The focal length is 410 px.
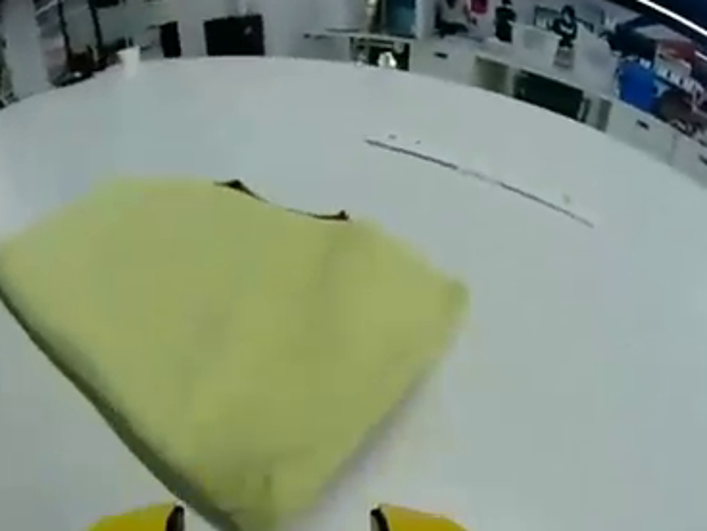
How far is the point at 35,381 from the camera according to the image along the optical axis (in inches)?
7.06

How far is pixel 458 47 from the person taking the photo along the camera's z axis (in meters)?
2.041

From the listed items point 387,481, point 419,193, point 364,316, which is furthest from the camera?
point 419,193

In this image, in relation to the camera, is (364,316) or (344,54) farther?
(344,54)

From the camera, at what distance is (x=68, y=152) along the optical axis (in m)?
0.506

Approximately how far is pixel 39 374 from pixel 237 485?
0.148m

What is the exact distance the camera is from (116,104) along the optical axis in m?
0.749

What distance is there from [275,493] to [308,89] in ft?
2.488

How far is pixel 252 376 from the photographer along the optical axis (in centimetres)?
19.8

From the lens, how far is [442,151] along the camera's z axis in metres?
0.499

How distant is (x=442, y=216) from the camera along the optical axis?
35.7 centimetres

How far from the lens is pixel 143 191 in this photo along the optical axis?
0.362 meters

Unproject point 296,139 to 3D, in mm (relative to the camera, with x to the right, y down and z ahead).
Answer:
(-67, -162, 501)

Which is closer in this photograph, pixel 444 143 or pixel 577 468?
pixel 577 468

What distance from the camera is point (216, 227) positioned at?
1.008ft

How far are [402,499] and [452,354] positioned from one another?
9.3 centimetres

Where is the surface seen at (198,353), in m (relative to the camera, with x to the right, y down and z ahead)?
(-0.084, 0.047, 0.208)

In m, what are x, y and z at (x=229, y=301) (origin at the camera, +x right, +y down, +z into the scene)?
(-0.076, 0.021, 0.243)

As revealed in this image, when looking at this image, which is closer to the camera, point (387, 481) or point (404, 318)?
point (387, 481)

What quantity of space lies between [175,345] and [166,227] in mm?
134

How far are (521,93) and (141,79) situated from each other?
8.887 feet

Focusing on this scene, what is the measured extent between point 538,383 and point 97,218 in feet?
1.231

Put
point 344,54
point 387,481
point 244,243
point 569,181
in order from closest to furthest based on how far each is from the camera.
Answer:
point 387,481 < point 244,243 < point 569,181 < point 344,54
